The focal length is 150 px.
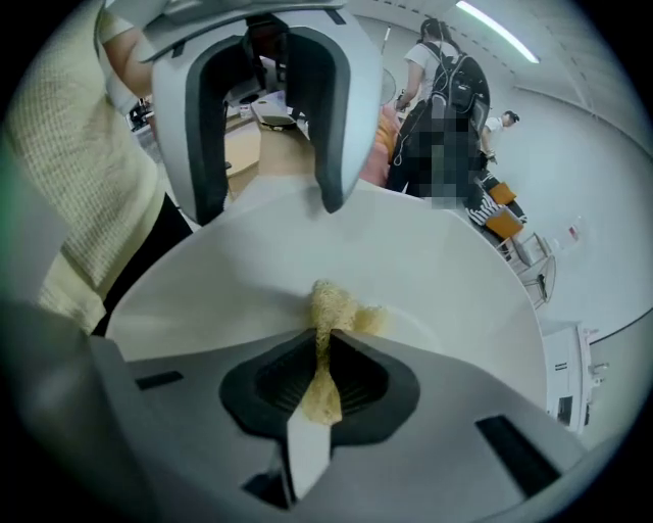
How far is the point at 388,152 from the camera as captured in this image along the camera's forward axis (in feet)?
3.132

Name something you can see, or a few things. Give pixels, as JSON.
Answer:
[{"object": "sponge", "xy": [332, 307]}]
